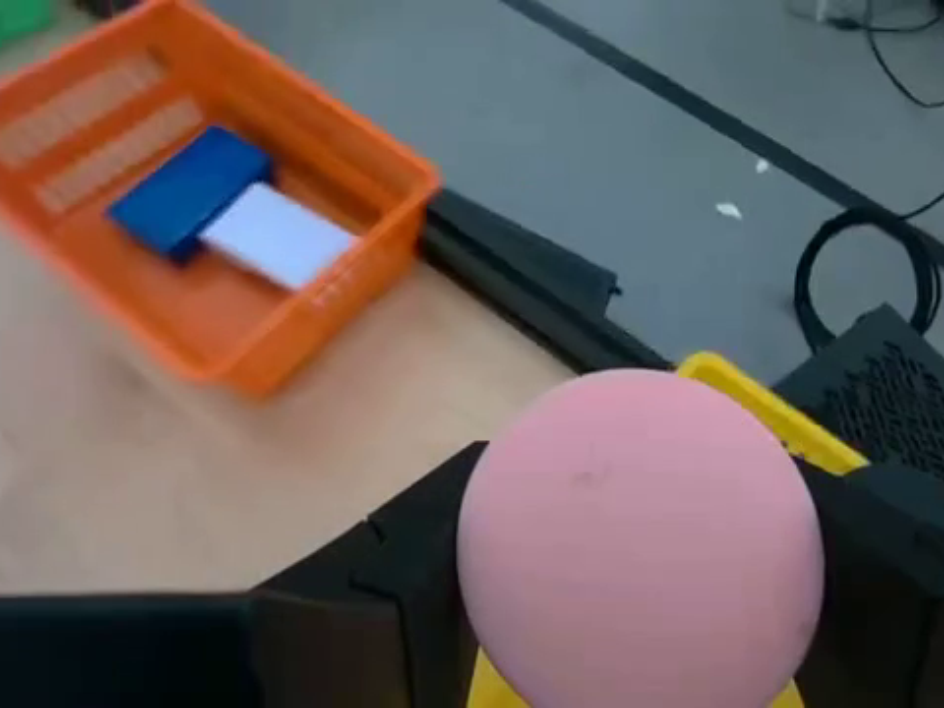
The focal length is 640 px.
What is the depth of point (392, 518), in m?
0.075
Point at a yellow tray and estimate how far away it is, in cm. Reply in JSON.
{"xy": [813, 443], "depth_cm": 20.4}
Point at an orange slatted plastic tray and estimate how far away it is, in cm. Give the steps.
Position in the image: (56, 138)
Edges: (55, 54), (355, 314)
Apparent span = sqrt((355 - 55)^2 + (314 - 54)^2) = 397 px
Physical span: about 15.1 cm
Depth = focal length * physical span / apparent span = 640 * 15.1 / 397 = 24.3 cm
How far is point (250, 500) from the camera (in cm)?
23.1
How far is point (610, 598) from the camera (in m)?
0.070
